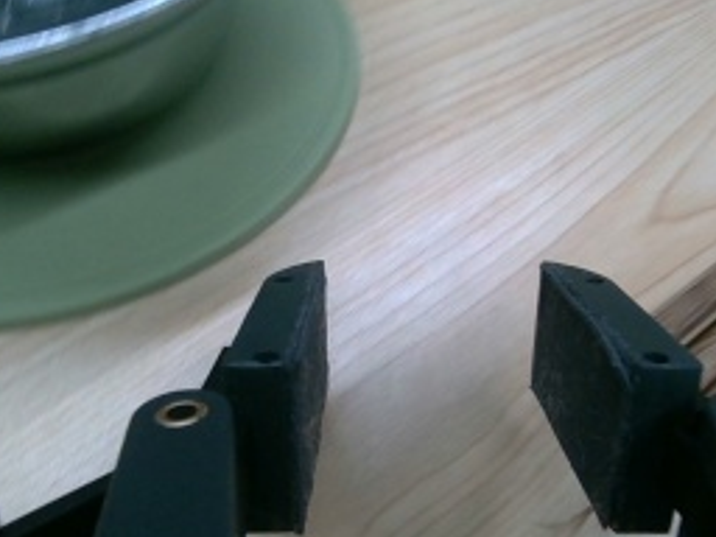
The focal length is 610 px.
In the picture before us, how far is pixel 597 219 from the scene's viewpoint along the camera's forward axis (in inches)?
5.54

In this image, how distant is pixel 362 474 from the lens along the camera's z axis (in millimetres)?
108

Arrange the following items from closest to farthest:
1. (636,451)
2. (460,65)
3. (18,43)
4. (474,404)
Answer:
(636,451)
(18,43)
(474,404)
(460,65)

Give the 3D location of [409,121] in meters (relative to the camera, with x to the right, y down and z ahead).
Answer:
(0.014, -0.038, 0.158)

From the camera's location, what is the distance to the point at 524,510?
0.344 feet

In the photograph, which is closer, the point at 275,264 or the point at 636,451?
the point at 636,451

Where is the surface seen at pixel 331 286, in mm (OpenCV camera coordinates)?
(-6, 4, 130)

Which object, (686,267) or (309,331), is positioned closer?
(309,331)

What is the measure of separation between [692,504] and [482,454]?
4.7cm

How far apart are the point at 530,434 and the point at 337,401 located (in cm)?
3.7

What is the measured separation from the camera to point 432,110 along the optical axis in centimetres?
16.0

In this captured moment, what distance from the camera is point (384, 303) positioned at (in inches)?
5.04

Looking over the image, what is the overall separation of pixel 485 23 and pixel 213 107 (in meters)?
0.086

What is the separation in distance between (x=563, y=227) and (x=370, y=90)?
6.4 cm

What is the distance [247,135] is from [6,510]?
0.304 feet

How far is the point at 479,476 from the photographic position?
0.108 meters

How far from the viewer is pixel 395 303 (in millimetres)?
128

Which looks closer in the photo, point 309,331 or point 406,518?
point 309,331

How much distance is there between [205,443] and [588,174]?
0.120 m

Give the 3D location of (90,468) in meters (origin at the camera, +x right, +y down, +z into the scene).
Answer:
(-0.048, 0.036, 0.109)

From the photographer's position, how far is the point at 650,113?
0.161 metres

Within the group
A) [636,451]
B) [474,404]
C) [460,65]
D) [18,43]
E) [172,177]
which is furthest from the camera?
[460,65]

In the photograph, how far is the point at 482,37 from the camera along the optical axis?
17.8 centimetres
